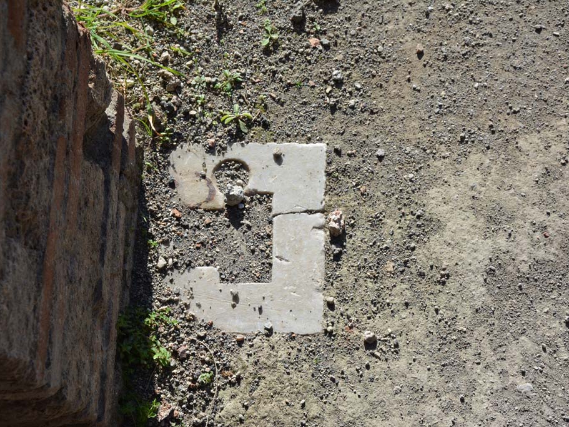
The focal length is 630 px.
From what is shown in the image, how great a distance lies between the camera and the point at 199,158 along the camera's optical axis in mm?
3657

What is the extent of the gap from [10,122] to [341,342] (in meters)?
2.08

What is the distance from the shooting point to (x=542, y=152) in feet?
11.6

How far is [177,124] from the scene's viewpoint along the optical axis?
3.68m

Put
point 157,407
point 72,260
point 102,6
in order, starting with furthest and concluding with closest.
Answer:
1. point 102,6
2. point 157,407
3. point 72,260

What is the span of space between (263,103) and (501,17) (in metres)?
1.50

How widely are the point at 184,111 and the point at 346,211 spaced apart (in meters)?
1.10

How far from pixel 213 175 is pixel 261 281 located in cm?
67

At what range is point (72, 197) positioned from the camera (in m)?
2.48

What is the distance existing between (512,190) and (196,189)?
5.83 ft

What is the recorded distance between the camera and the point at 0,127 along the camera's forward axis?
6.05 feet

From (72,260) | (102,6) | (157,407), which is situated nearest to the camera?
(72,260)

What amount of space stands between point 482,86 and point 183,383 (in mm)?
2352

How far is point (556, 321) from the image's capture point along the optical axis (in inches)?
132

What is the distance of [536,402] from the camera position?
129 inches

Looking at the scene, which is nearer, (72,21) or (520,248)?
(72,21)

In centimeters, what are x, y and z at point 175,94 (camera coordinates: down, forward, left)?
(-70, 374, 64)

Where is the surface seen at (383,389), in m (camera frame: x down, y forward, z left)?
(0.92, 3.30, -0.52)

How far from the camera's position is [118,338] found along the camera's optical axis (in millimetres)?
3330

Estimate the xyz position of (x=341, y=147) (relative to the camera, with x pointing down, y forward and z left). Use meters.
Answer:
(-0.37, 3.61, -0.32)

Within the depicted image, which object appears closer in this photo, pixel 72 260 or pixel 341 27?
pixel 72 260

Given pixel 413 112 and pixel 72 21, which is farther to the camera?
pixel 413 112

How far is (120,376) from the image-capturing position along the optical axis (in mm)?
3308
